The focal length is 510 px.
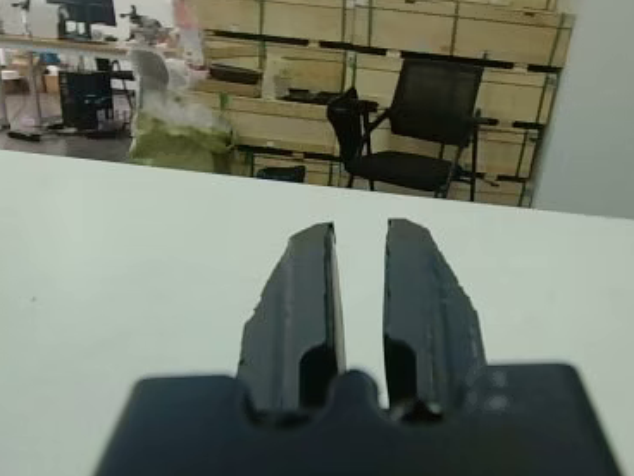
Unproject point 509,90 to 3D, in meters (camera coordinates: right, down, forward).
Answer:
(1.049, -0.806, 2.733)

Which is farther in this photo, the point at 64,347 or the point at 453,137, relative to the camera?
the point at 453,137

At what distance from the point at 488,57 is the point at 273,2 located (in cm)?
135.5

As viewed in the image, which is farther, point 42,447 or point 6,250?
point 6,250

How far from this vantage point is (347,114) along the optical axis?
2.465m

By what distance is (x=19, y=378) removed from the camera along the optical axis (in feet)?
0.905

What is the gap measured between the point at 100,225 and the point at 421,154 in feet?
7.962

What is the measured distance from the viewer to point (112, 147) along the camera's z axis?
411.6cm

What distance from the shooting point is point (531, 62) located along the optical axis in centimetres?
267.4

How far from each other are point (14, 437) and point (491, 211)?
0.529 meters

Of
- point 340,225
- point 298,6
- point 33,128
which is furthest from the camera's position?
point 33,128

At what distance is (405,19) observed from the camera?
9.196ft

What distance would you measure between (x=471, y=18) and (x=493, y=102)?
456 mm

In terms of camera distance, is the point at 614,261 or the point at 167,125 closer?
the point at 614,261

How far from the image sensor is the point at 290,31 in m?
3.206

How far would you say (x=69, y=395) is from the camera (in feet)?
0.867

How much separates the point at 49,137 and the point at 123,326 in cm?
452.1

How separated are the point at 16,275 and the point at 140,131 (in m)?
2.400

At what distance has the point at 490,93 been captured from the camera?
108.82 inches

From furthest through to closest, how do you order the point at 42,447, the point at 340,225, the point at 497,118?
the point at 497,118
the point at 340,225
the point at 42,447

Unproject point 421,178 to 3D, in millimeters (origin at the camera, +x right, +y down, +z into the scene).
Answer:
(456, -260, 2211)

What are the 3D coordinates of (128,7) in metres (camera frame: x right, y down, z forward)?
(-1.519, -1.865, 4.388)

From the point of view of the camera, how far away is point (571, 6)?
2.582m
